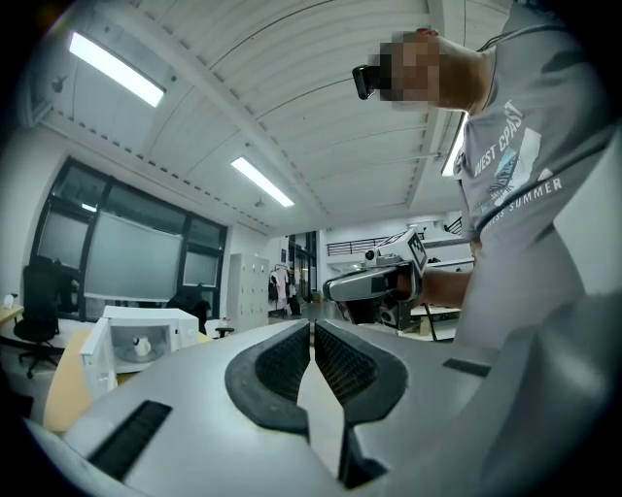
(1) Tell me the distance from the viewpoint to the surface at (301,201). Answer in m. Roughly is fine.
Solution: 3.1 m
(2) Tell me the distance from the viewpoint to the surface at (385,223). Answer in m. Roughly is fine.
Solution: 5.3 m
(3) Tell me the distance from the viewpoint to the surface at (337,196). Answer in m. Roughly is fine.
Solution: 2.9 m
(4) Tell me the distance from the viewpoint to the surface at (208,230). Answer in m. Roughly is fine.
Solution: 3.1 m
(5) Tell me the distance from the viewpoint to the surface at (408,149). Answer in m. Roughly is fine.
Solution: 1.6 m
